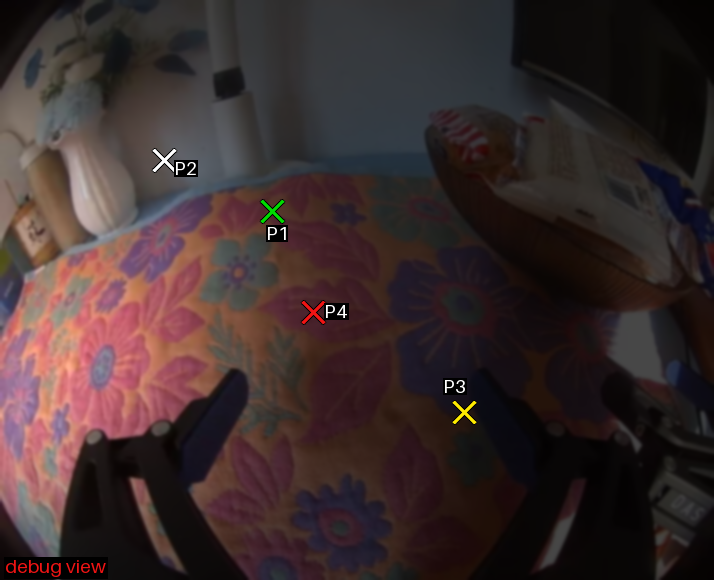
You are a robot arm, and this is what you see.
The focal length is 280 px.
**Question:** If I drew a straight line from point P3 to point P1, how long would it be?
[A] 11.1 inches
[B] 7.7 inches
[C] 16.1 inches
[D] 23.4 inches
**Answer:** [B] 7.7 inches

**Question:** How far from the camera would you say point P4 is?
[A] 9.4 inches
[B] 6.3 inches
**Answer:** [B] 6.3 inches

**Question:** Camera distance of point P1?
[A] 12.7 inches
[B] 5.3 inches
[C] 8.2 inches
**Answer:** [C] 8.2 inches

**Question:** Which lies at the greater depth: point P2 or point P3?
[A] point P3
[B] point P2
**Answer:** [B] point P2

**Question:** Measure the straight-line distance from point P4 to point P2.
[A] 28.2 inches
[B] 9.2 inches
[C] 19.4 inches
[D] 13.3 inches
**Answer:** [D] 13.3 inches

